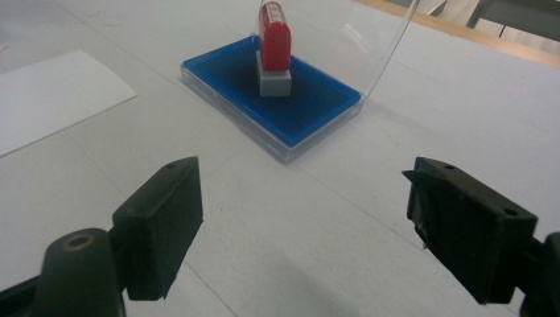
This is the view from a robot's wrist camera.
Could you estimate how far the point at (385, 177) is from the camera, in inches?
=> 7.8 inches
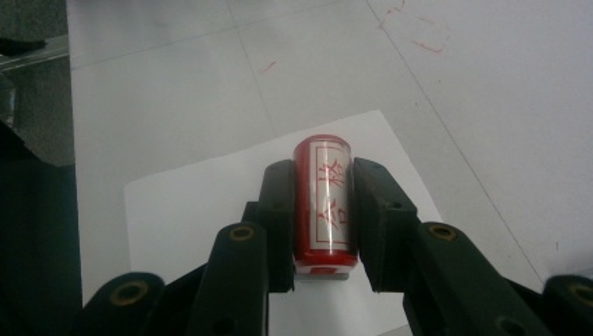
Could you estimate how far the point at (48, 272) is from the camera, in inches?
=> 8.6 inches
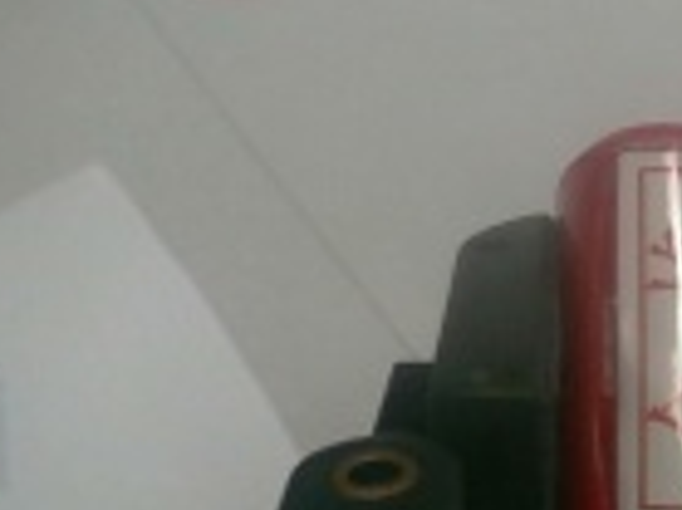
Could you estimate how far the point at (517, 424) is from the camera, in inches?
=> 2.9 inches
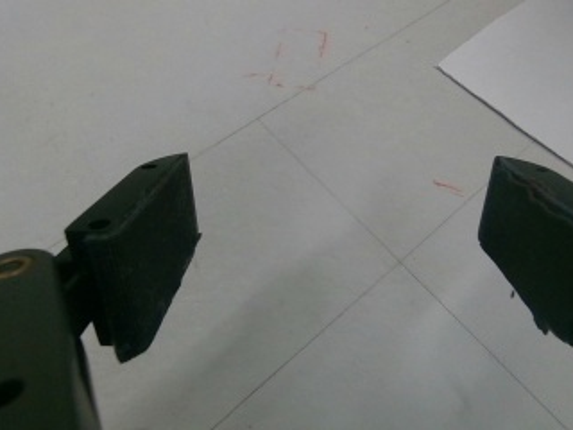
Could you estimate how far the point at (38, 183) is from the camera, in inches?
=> 6.7 inches
